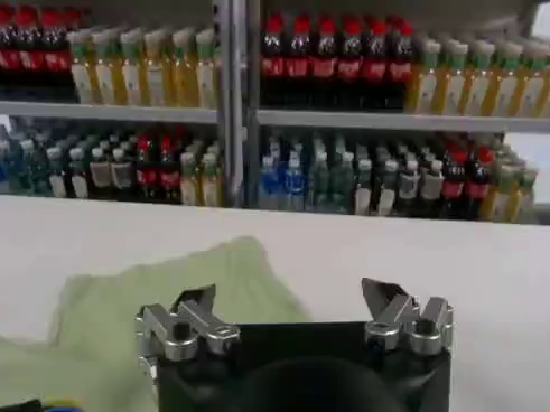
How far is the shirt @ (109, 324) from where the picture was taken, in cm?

26.2 cm

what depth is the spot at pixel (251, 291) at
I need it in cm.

29.6 cm

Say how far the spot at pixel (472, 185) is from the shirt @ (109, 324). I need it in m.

1.122 m

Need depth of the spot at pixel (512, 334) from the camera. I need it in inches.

10.3 in

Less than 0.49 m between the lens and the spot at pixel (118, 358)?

yes

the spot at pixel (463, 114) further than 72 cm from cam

yes

